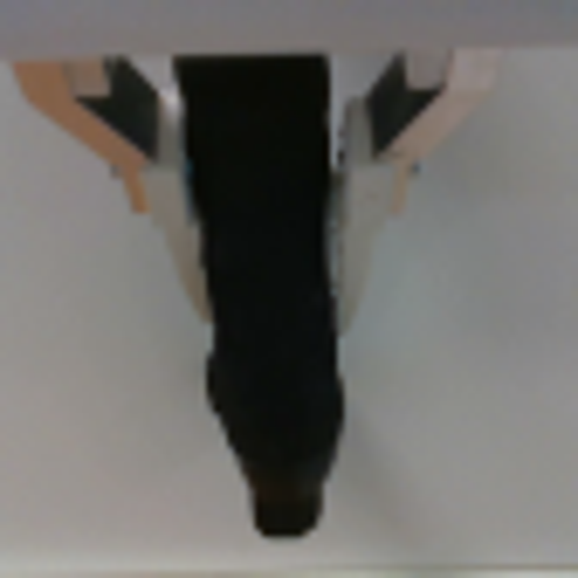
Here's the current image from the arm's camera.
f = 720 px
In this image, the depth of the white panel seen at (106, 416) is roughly 316 mm.
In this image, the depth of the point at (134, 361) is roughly 305 mm.
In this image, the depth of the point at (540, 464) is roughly 325 mm.
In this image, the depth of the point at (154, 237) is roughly 283 mm.
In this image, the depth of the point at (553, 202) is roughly 278 mm.
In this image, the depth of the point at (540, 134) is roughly 268 mm.
